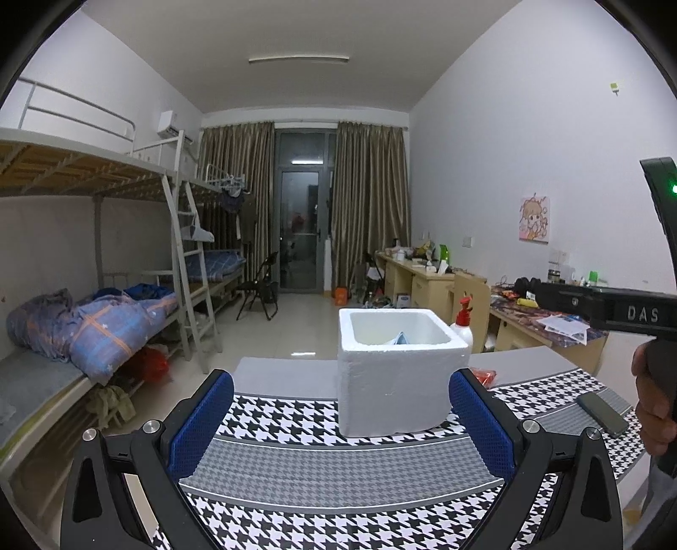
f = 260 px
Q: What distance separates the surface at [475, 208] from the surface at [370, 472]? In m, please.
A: Roughly 2.40m
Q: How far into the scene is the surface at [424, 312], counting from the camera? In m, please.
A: Roughly 0.48m
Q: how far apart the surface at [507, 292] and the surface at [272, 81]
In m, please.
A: Roughly 3.69m
